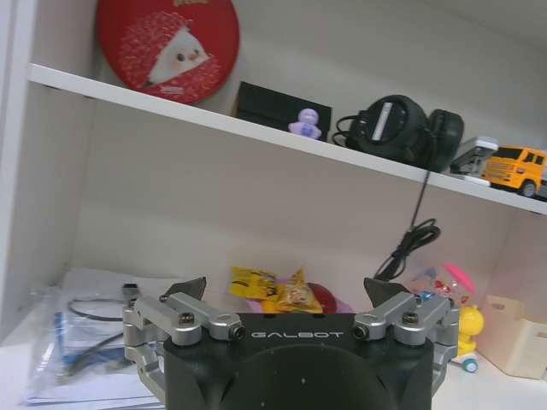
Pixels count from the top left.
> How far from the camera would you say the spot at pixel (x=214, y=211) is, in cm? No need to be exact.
67
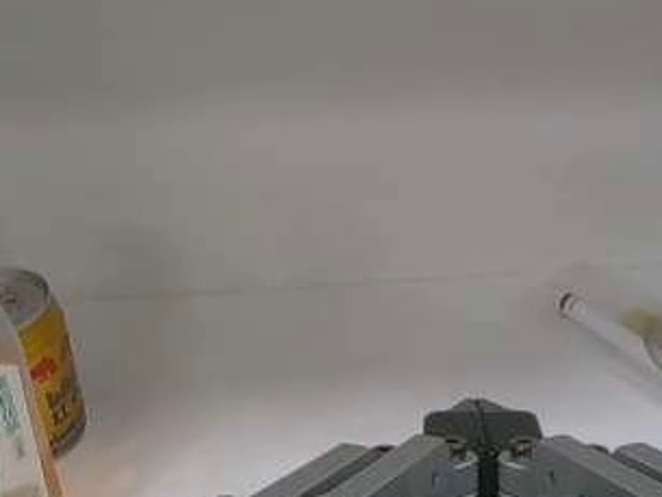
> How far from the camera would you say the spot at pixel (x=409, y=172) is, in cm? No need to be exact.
56
